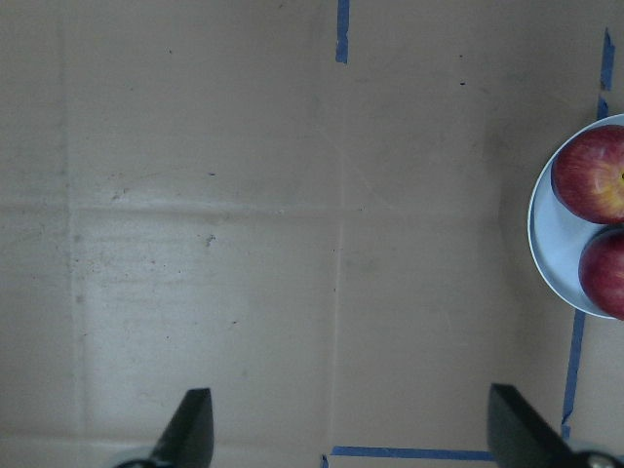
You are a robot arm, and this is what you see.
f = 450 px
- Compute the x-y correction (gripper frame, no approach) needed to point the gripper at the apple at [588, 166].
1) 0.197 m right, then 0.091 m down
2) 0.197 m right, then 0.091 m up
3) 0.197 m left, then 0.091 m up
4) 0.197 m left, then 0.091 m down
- 2)
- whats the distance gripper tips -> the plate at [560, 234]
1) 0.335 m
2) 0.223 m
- 1)
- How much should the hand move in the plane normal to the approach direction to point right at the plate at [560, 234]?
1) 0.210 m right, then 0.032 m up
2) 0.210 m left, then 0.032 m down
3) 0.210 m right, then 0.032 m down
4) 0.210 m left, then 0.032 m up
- 1)
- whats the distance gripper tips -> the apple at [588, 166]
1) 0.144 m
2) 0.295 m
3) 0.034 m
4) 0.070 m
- 2)
